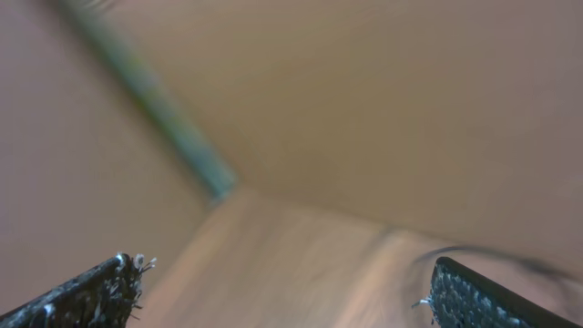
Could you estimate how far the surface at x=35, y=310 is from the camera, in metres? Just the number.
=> 0.060
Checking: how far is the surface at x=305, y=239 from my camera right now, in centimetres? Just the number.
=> 53.5
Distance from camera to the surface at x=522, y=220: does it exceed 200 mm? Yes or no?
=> Yes.
